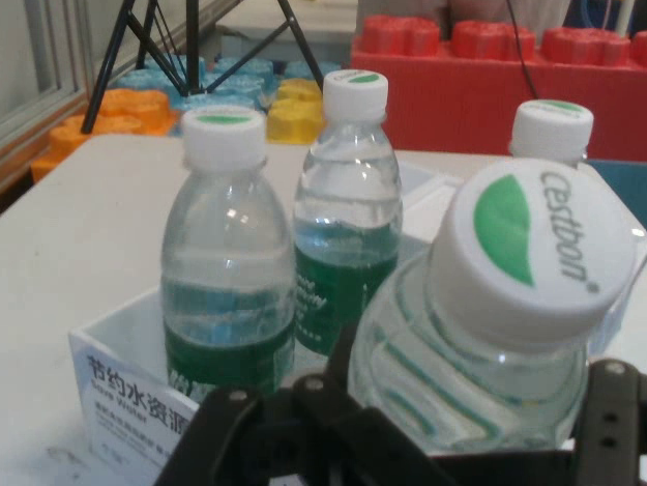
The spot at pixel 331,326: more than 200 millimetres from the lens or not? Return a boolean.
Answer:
true
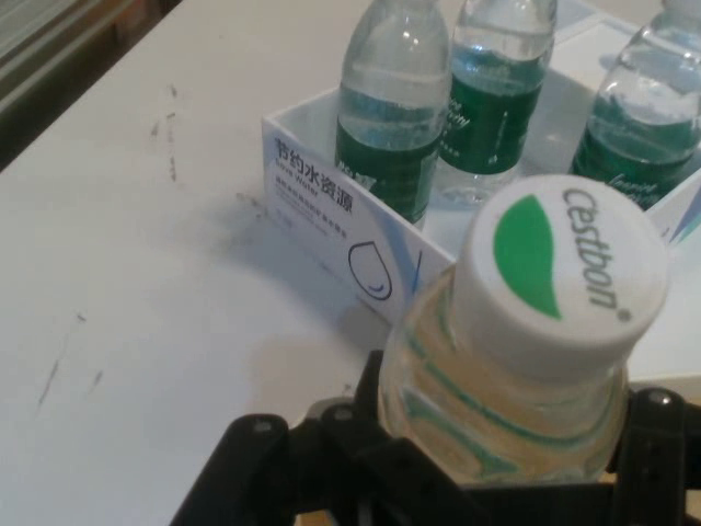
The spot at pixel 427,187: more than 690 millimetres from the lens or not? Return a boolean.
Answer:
false
